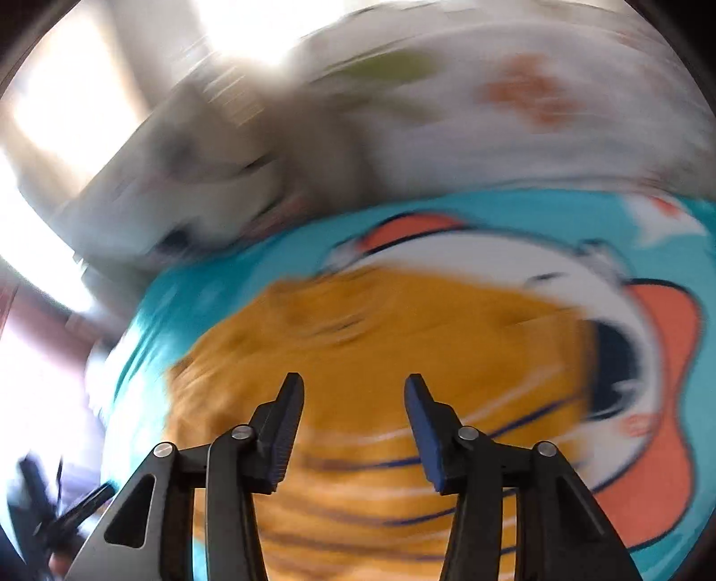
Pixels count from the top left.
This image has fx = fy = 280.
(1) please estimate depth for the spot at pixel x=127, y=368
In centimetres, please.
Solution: Roughly 41.8 cm.
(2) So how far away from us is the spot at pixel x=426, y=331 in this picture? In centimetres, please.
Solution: Roughly 21.2 cm.
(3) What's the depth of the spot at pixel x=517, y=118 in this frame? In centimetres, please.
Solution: Roughly 16.5 cm.
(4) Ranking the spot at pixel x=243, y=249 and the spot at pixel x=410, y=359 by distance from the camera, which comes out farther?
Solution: The spot at pixel x=243, y=249.
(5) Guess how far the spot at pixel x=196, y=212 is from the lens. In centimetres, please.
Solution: Roughly 26.2 cm.
